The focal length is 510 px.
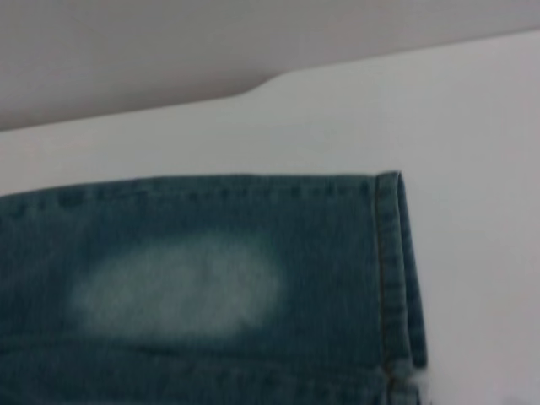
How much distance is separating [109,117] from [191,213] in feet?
0.594

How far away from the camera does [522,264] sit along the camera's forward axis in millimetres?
323

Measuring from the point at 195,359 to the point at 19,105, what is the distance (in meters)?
0.385

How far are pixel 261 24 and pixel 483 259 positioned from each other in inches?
10.85

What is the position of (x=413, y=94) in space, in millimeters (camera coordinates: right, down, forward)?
(117, -93, 436)

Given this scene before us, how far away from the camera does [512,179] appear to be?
0.360 meters

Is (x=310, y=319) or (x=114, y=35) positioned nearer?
(x=310, y=319)

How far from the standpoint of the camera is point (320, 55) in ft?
1.592

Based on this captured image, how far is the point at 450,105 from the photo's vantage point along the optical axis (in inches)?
16.43

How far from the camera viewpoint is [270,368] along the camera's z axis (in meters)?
0.317

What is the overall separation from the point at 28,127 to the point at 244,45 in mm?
261

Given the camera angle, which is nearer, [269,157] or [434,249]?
[434,249]

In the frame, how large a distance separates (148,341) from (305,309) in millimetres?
113

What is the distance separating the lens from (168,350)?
348mm

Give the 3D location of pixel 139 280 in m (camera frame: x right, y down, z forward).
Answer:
(-0.104, 0.059, 0.393)

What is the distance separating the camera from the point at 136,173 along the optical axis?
0.469m

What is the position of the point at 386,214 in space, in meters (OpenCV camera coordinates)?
(0.079, 0.008, 0.366)

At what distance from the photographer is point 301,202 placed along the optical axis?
0.395 meters

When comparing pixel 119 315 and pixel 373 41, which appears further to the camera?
pixel 373 41

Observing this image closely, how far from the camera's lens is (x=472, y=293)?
320 millimetres

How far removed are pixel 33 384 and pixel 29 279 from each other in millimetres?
109
